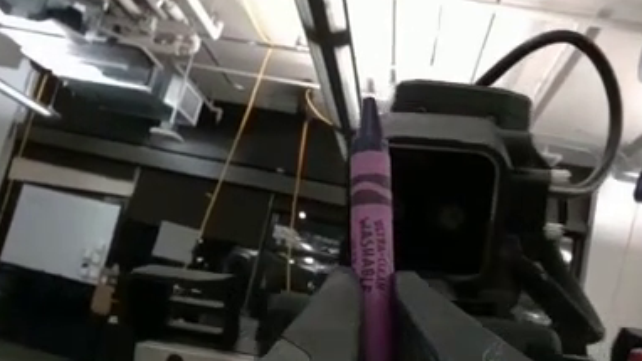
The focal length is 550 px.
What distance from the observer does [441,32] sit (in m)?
3.357

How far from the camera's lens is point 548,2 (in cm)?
294.4

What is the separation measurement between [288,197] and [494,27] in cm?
213.3

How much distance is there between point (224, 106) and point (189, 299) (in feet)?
15.398

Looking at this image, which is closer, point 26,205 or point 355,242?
point 355,242

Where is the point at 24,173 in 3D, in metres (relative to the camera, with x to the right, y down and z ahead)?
(-2.481, -0.053, 4.552)

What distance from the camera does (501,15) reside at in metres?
3.113

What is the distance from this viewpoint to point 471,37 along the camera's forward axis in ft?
11.004

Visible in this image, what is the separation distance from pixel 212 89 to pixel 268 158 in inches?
29.18

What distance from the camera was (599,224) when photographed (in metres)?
4.323

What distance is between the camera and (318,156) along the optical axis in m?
4.687

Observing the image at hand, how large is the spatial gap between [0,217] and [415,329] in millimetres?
5039

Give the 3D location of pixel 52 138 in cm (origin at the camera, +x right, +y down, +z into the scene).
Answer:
(-227.9, -35.4, 464.5)

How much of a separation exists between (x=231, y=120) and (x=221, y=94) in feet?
0.750

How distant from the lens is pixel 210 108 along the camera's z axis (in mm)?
4786

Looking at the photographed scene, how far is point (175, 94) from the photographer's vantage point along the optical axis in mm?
4329

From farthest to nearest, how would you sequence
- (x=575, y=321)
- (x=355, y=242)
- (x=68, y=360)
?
(x=68, y=360) > (x=575, y=321) > (x=355, y=242)

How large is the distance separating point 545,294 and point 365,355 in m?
0.118

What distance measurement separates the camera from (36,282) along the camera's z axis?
14.659 feet

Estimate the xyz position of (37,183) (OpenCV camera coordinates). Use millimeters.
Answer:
(-2355, 31, 4525)

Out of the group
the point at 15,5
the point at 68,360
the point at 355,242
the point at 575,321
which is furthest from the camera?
the point at 68,360

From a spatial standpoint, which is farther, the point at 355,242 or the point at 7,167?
the point at 7,167

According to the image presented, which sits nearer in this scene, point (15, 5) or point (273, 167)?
point (15, 5)
